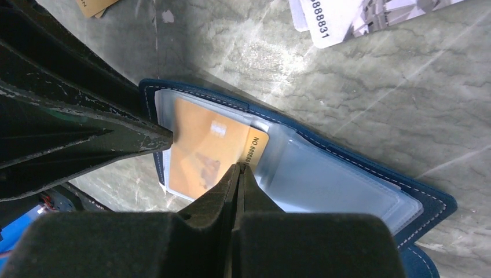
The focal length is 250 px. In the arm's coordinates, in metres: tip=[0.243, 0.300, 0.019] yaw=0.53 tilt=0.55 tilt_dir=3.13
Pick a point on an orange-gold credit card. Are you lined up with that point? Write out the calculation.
Orange-gold credit card: at (217, 142)
Going straight down, the gripper lands at: (247, 161)
Error right in the picture ≈ -0.014 m
Error up in the picture ≈ 0.016 m
Picture right, in the arm's axes = (cos(yaw), sin(yaw)) = (cos(0.53), sin(0.53)) = (0.863, 0.506)
Picture up, in the arm's axes = (-sin(yaw), cos(yaw)) = (-0.506, 0.863)
Move = error right × picture right + error up × picture up = -0.014 × (0.863, 0.506) + 0.016 × (-0.506, 0.863) = (-0.020, 0.007) m
New position = tip + move = (0.243, 0.300) + (-0.020, 0.007) = (0.223, 0.307) m
Distance to move = √((-0.020)² + 0.007²) = 0.021 m
Lined up (within 0.02 m)? 0.021 ≥ 0.02, so no
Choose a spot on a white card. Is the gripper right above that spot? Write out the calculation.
White card: at (304, 28)
Going straight down, the gripper lands at: (247, 161)
Error right in the picture ≈ 0.029 m
Error up in the picture ≈ 0.079 m
Picture right, in the arm's axes = (cos(yaw), sin(yaw)) = (cos(0.53), sin(0.53)) = (0.863, 0.506)
Picture up, in the arm's axes = (-sin(yaw), cos(yaw)) = (-0.506, 0.863)
Move = error right × picture right + error up × picture up = 0.029 × (0.863, 0.506) + 0.079 × (-0.506, 0.863) = (-0.015, 0.083) m
New position = tip + move = (0.243, 0.300) + (-0.015, 0.083) = (0.228, 0.383) m
Distance to move = √((-0.015)² + 0.083²) = 0.084 m
Lined up (within 0.02 m)? 0.084 ≥ 0.02, so no
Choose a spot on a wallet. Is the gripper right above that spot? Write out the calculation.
Wallet: at (316, 178)
Going straight down, the gripper lands at: (247, 161)
Error right in the picture ≈ 0.044 m
Error up in the picture ≈ 0.009 m (as if seen from straight overhead; perspective puts the point's pixel below the landing spot)
Picture right, in the arm's axes = (cos(yaw), sin(yaw)) = (cos(0.53), sin(0.53)) = (0.863, 0.506)
Picture up, in the arm's axes = (-sin(yaw), cos(yaw)) = (-0.506, 0.863)
Move = error right × picture right + error up × picture up = 0.044 × (0.863, 0.506) + 0.009 × (-0.506, 0.863) = (0.033, 0.030) m
New position = tip + move = (0.243, 0.300) + (0.033, 0.030) = (0.276, 0.330) m
Distance to move = √(0.033² + 0.030²) = 0.045 m
Lined up (within 0.02 m)? 0.045 ≥ 0.02, so no
